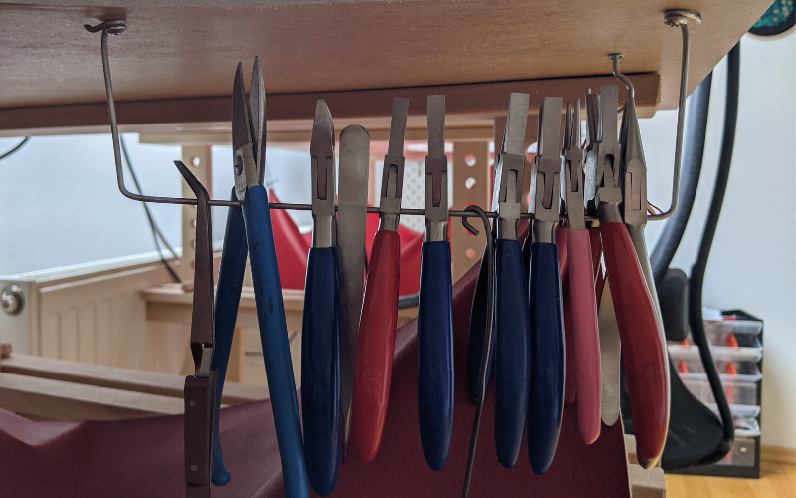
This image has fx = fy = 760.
Operator: Which one is more distant from the lens: the point at (335, 212) or the point at (496, 90)?
Robot: the point at (496, 90)
Operator: Say the depth of the hanging hand tool near (236, 266). In metres, please.
Robot: 0.286 meters
Operator: Distance of the point at (436, 284) from the lens, in metres?
Robot: 0.251 meters
Operator: Less than 0.6 meters between the lens and the point at (337, 233)? (Y/N)
Robot: Y
Operator: How far are the point at (436, 284) and the hanging hand tool near (236, 266) from each other, in metres?
Robot: 0.081 meters
